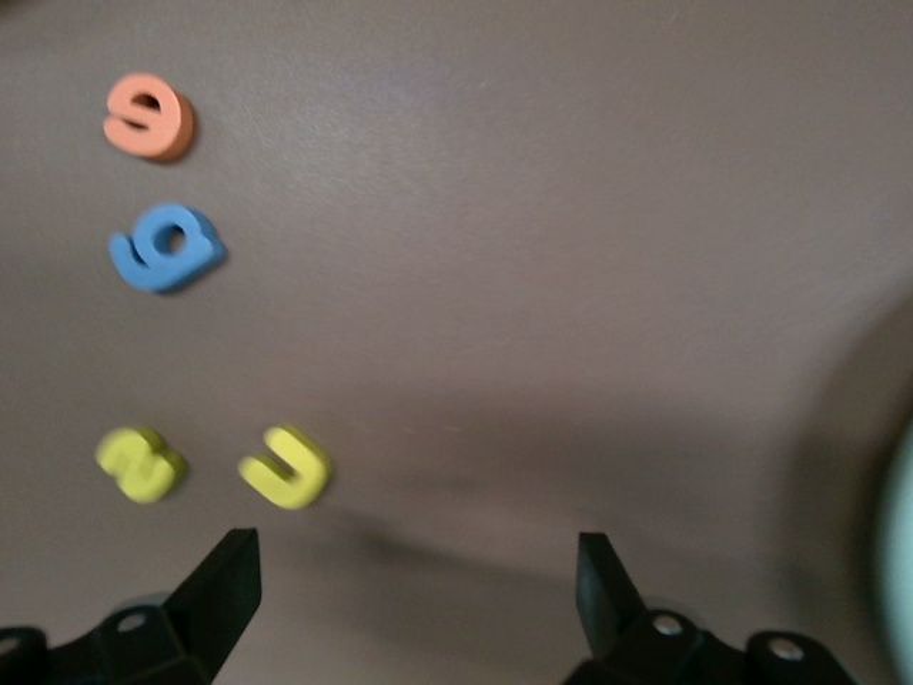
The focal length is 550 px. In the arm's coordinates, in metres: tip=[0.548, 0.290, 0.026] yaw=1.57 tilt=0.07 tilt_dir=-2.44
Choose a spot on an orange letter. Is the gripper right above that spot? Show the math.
Orange letter: pixel (150, 122)
Going straight down, the gripper lands at: (433, 506)
Gap right in the image ≈ -0.091 m
Gap up in the image ≈ 0.133 m
Image right, in the arm's axes = (cos(yaw), sin(yaw)) = (cos(1.57), sin(1.57)) = (0.001, 1.000)
Image up, in the arm's axes = (-sin(yaw), cos(yaw)) = (-1.000, 0.001)
Move = gap right * image right + gap up * image up = -0.091 * (0.001, 1.000) + 0.133 * (-1.000, 0.001) = (-0.133, -0.091) m
New position = tip + move = (0.548, 0.290) + (-0.133, -0.091) = (0.415, 0.199) m
Distance to move = sqrt((-0.133)^2 + (-0.091)^2) = 0.161 m
Lined up (within 0.02 m)? 0.161 >= 0.02, so no
